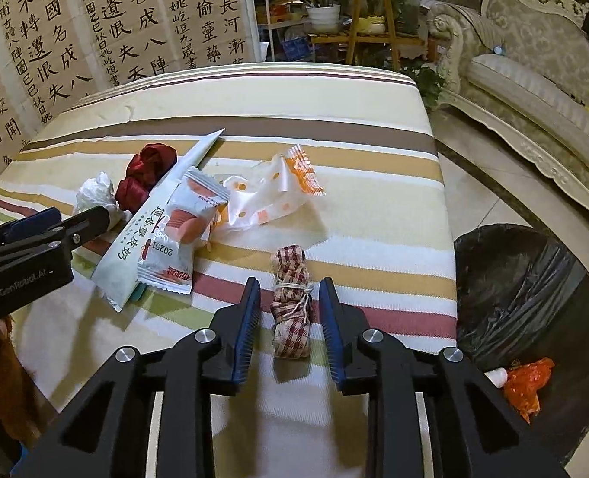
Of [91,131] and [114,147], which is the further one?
[91,131]

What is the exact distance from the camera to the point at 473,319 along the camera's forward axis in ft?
0.771

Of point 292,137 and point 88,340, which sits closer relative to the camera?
point 88,340

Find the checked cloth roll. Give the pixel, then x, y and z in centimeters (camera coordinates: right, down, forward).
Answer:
[292, 302], at (-0.1, 2.8, 11.6)

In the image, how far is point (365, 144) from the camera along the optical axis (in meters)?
0.195

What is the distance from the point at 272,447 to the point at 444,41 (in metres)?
1.748

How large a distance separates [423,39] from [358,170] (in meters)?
1.311

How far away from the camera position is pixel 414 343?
0.108 m

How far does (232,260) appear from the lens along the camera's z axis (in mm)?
144

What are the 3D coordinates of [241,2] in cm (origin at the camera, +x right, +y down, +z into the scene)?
(-19.7, -89.0, 69.6)

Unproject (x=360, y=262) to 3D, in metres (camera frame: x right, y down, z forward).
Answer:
(0.034, 0.012, 0.137)

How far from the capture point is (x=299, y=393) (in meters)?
0.102

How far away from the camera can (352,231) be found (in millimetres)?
149

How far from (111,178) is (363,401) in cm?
25.9

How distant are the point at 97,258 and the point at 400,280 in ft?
0.638

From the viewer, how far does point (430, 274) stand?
0.127 meters

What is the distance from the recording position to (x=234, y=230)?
0.153 metres

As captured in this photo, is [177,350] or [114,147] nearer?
[177,350]
